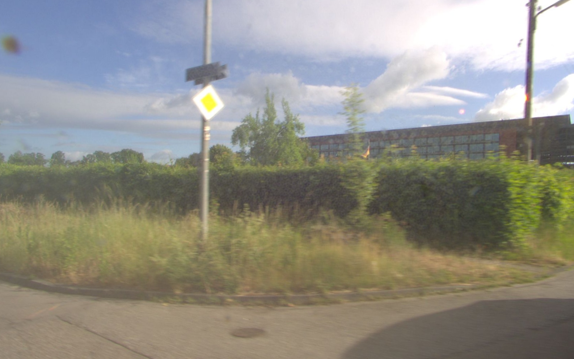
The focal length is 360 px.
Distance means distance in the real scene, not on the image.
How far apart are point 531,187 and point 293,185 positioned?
19.8 feet

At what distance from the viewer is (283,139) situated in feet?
61.4

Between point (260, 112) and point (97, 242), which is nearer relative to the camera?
point (97, 242)

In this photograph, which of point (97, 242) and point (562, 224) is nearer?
point (97, 242)

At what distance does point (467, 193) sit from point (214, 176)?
809 cm

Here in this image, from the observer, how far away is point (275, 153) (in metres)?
18.8

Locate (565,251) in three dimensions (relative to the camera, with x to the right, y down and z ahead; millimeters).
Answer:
(6313, 1567, 8137)

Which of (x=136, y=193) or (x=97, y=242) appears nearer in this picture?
(x=97, y=242)

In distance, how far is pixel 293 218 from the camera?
1063cm

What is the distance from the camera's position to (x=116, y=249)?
6141mm

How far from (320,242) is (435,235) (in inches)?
131

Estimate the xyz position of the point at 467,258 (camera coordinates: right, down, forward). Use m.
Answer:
(3.78, 1.60, 7.50)

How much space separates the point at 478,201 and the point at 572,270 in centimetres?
208

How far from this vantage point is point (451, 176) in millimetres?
8776

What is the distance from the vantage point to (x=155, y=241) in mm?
6670

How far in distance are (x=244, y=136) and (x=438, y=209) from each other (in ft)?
34.4

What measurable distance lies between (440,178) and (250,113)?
10805 millimetres

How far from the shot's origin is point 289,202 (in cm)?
1094

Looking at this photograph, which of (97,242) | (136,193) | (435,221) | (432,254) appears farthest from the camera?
(136,193)

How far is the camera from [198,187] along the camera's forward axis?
1298 cm

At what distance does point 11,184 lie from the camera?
21971 mm

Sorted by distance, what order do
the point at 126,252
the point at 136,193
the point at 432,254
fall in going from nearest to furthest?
the point at 126,252 < the point at 432,254 < the point at 136,193

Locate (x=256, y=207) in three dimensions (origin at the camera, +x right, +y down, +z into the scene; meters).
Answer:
(-1.01, 0.88, 11.59)
